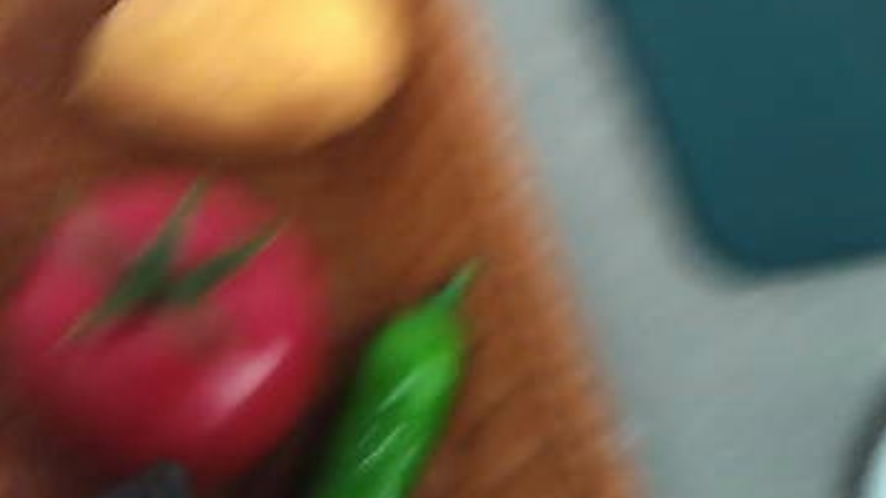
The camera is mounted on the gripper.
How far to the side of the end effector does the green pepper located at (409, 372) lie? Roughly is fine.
0.06 m left

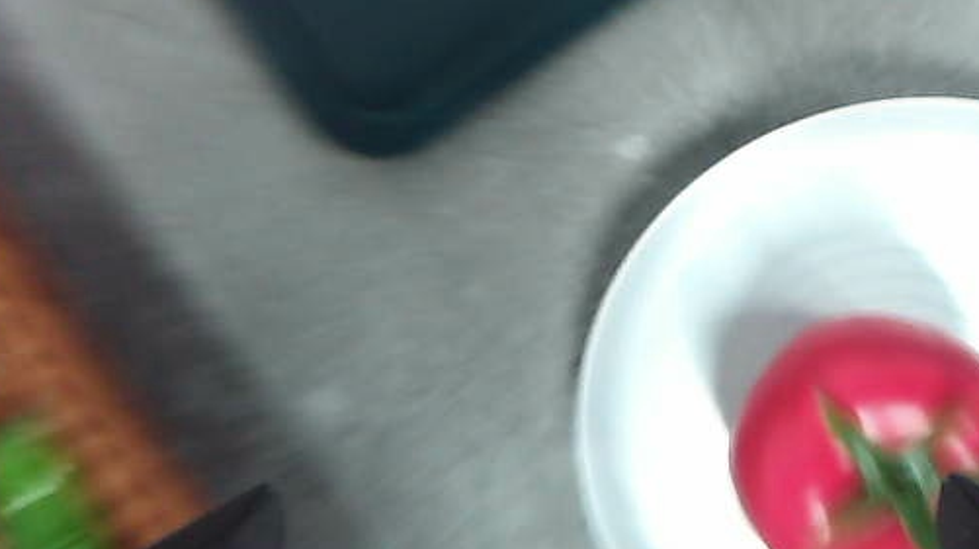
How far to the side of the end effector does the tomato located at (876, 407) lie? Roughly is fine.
0.06 m right

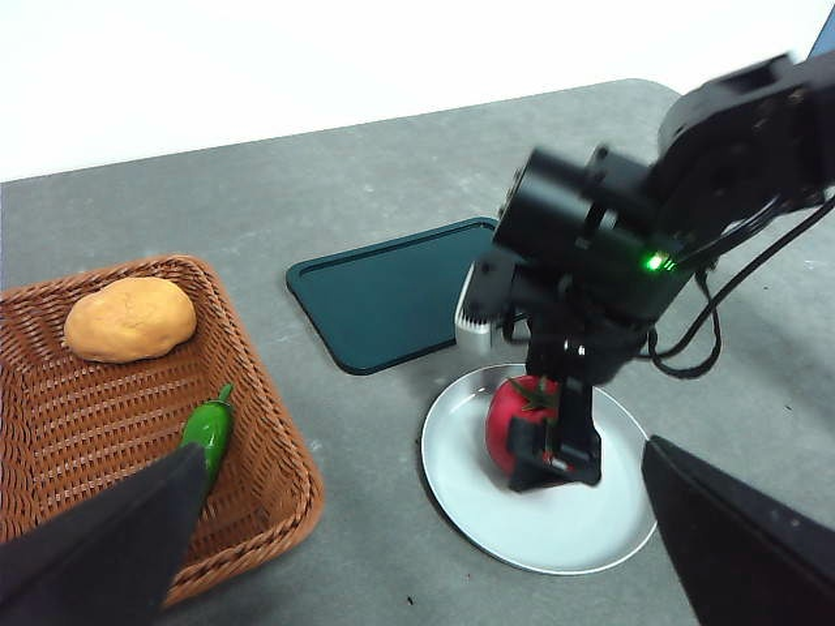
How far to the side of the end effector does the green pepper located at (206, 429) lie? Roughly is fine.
0.15 m left

